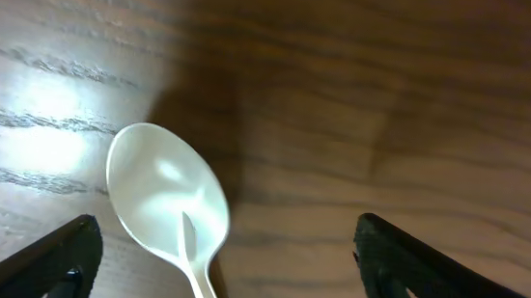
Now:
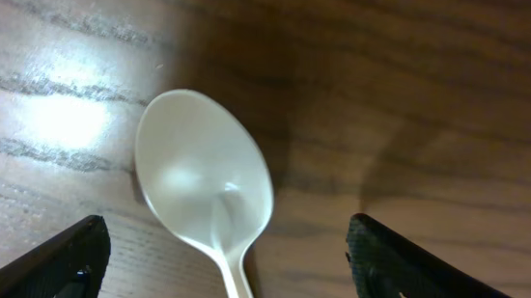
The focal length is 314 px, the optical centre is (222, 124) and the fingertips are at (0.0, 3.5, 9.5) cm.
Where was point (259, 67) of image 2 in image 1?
[209, 101]
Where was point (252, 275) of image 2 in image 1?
[218, 283]
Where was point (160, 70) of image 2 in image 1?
[127, 105]
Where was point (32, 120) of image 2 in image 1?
[15, 149]
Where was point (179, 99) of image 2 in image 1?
[142, 131]
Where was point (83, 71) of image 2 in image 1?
[61, 107]
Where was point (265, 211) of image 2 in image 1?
[223, 223]
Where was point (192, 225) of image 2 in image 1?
[160, 238]
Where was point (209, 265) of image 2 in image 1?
[178, 275]
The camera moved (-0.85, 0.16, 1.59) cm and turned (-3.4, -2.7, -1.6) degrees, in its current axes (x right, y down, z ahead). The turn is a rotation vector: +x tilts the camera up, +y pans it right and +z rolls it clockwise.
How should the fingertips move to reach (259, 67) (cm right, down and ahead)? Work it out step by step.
Match in image 1: (209, 101)
Lens distortion: small
Without the rotation = (209, 101) rotated by (3.4, 2.7, 1.6) degrees = (225, 82)
Parallax in x = 225 − 259 = -34 px
Pixels from centre = 225 − 222 = 3 px
Depth = (focal length × move right − pixels from centre × move ahead) ÷ parallax = (314 × (-0.85) − 3 × 1.59) ÷ (-34) = (-266.9 − 4.77) ÷ (-34) = -271.67 ÷ (-34) = 8.0 cm
Right of the camera = (x − centre x) × depth ÷ focal length = (259 − 222) × 8.0 ÷ 314 = 0.9 cm
Down from the camera = (y − centre y) × depth ÷ focal length = (67 − 124) × 8.0 ÷ 314 = -1.5 cm
From the fingertips = (right, down, depth) − fingertips = (0.9, -1.5, 8.0) − (0.0, 3.5, 9.5) = (0.9, -5.0, -1.5) cm
Between the fingers? no
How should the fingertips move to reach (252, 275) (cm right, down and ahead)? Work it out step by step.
Match in image 1: (218, 283)
Lens distortion: small
Without the rotation = (218, 283) rotated by (3.4, 2.7, 1.6) degrees = (229, 260)
Parallax in x = 229 − 252 = -23 px
Pixels from centre = 229 − 222 = 7 px
Depth = (focal length × move right − pixels from centre × move ahead) ÷ parallax = (314 × (-0.85) − 7 × 1.59) ÷ (-23) = (-266.9 − 11.13) ÷ (-23) = -278.03 ÷ (-23) = 12.1 cm
Right of the camera = (x − centre x) × depth ÷ focal length = (252 − 222) × 12.1 ÷ 314 = 1.2 cm
Down from the camera = (y − centre y) × depth ÷ focal length = (275 − 124) × 12.1 ÷ 314 = 5.8 cm
From the fingertips = (right, down, depth) − fingertips = (1.2, 5.8, 12.1) − (0.0, 3.5, 9.5) = (1.2, 2.3, 2.6) cm
Between the fingers? no
